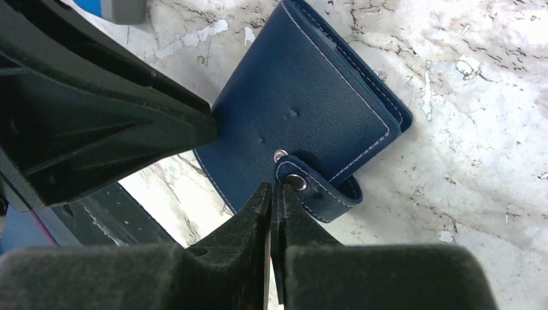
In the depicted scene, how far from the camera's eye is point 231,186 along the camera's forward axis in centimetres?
17.5

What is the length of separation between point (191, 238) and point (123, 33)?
0.15 m

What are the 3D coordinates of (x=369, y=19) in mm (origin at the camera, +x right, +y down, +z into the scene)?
(39, -55, 128)

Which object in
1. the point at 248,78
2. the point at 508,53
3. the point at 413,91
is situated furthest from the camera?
the point at 248,78

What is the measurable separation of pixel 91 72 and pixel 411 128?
0.12m

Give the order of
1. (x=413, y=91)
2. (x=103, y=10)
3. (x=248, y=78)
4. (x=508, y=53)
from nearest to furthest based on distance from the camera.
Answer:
(x=508, y=53) < (x=413, y=91) < (x=248, y=78) < (x=103, y=10)

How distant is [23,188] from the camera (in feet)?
0.41

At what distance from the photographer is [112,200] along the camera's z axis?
29.8 cm

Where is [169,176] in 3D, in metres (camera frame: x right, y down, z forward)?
(-0.076, 0.016, 0.239)

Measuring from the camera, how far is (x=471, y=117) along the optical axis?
0.390ft

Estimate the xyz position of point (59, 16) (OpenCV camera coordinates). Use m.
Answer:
(-0.078, -0.050, 0.118)

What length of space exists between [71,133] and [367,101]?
117 millimetres

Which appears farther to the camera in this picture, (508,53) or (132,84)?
(132,84)

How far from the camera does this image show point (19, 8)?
4.39 inches

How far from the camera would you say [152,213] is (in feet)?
0.88

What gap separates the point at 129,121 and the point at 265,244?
0.08 meters

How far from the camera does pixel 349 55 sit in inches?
5.07

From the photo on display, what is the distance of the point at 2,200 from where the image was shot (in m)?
0.13

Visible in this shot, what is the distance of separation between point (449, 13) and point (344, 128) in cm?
5.6

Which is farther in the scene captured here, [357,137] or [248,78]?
[248,78]

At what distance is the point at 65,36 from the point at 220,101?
2.73 inches

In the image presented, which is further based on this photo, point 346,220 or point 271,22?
point 346,220

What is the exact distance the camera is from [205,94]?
192 millimetres
